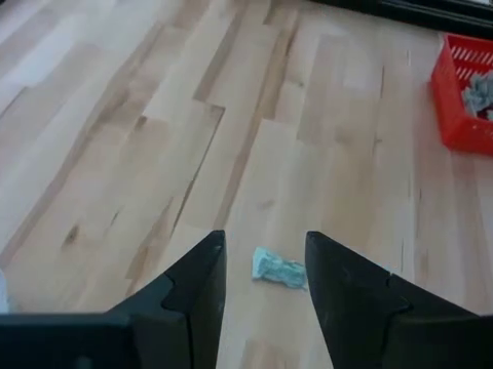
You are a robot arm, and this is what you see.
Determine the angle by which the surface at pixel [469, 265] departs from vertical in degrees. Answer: 90°
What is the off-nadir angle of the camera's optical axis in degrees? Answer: 33°
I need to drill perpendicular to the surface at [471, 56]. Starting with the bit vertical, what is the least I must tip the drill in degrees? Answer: 64°
